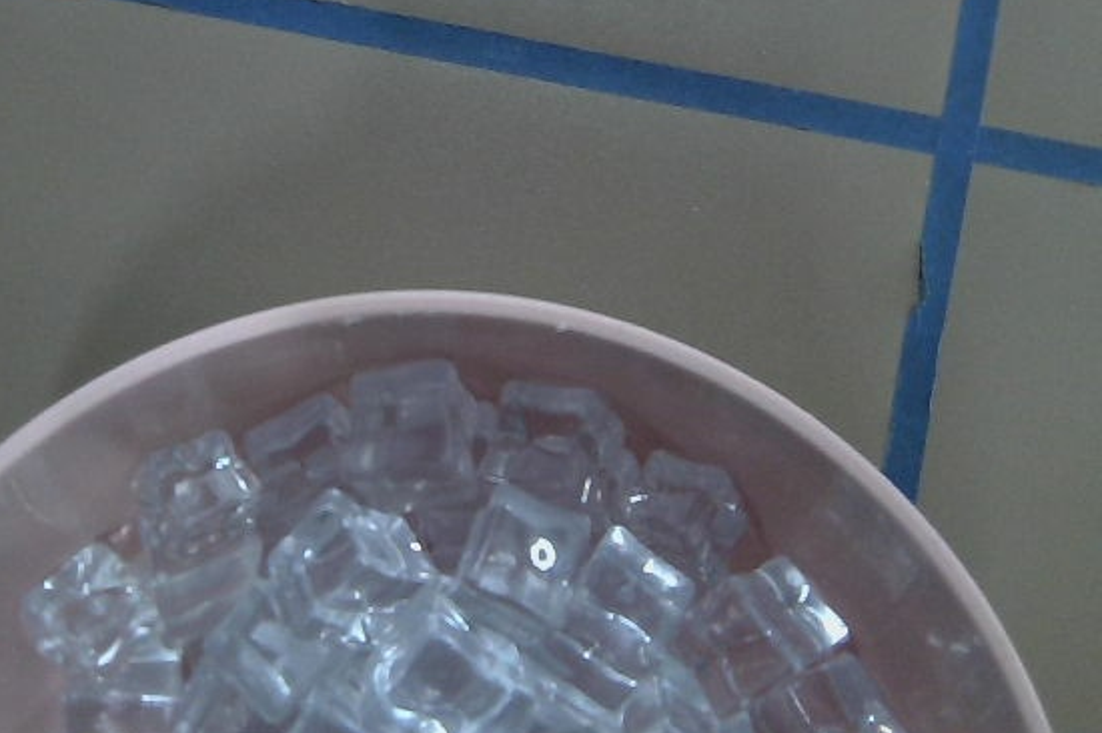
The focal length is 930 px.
the ice at <762, 627> depth (from camera) (centimetres): 18.5
grip width for the ice at <762, 627> (centimetres): 2.8
